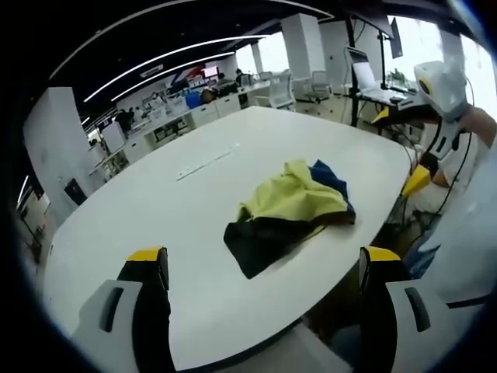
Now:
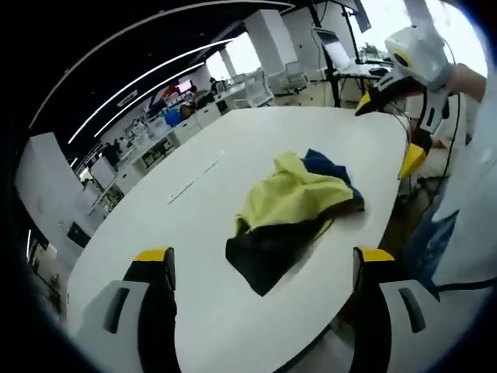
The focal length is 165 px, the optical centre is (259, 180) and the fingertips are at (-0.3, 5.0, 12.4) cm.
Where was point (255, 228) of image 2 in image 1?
[257, 218]
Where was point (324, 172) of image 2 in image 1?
[327, 183]
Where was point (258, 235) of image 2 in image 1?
[260, 224]
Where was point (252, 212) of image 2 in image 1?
[257, 204]
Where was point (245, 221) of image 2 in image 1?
[248, 210]
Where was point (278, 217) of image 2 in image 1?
[278, 213]
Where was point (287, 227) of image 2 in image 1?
[284, 222]
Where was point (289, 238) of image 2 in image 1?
[284, 232]
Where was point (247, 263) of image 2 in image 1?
[244, 248]
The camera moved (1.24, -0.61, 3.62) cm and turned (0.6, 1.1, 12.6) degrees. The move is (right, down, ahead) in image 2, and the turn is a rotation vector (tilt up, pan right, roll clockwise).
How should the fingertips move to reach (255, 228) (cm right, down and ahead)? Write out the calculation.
Match in image 1: (257, 218)
Lens distortion: small
With the camera's turn undone = (257, 218) rotated by (-0.6, -1.1, -12.6) degrees = (262, 220)
Disparity in y = 220 - 228 = -8 px, too small to triangulate
Estimated depth ≈ 24.2 cm
Right of the camera ≈ -0.6 cm
Down from the camera ≈ 7.3 cm
Offset = (right, down, depth) - fingertips = (-0.6, 7.3, 24.2) - (-0.3, 5.0, 12.4) = (-0.3, 2.3, 11.8) cm
If I closed now, would that point be between the fingertips? no
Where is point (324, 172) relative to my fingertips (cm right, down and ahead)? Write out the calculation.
Match in image 1: (327, 183)
Lens distortion: small
With the camera's turn undone = (327, 183) rotated by (-0.6, -1.1, -12.6) degrees = (323, 170)
Disparity in y = 170 - 172 = -2 px, too small to triangulate
Estimated depth ≈ 32.2 cm
Right of the camera ≈ 13.5 cm
Down from the camera ≈ -1.5 cm
Offset = (right, down, depth) - fingertips = (13.5, -1.5, 32.2) - (-0.3, 5.0, 12.4) = (13.8, -6.5, 19.8) cm
If I closed now, would that point be between the fingertips? no
